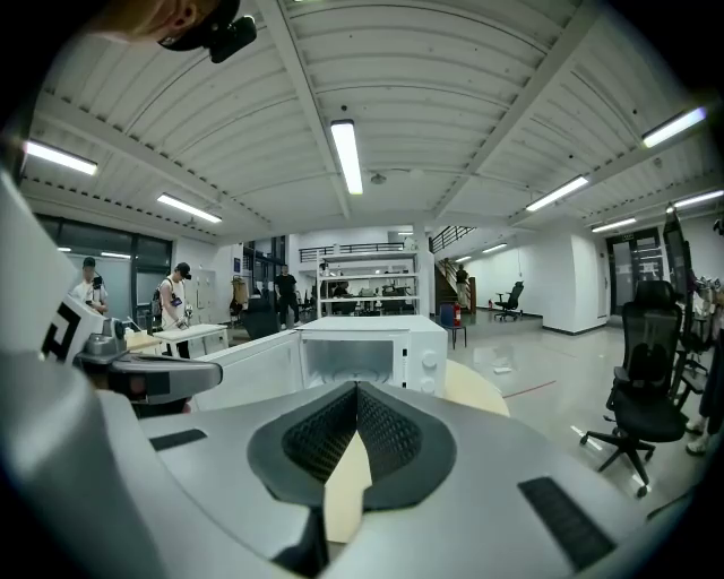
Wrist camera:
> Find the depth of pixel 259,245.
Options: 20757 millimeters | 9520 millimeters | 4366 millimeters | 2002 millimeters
4366 millimeters
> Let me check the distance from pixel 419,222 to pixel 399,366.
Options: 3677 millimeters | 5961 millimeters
3677 millimeters
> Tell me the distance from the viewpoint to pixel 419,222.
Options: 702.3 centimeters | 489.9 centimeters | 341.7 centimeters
341.7 centimeters
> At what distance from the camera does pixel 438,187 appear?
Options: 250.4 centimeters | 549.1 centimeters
250.4 centimeters
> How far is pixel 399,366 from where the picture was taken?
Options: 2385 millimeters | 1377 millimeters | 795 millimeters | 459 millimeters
459 millimeters
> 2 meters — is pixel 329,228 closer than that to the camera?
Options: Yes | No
No
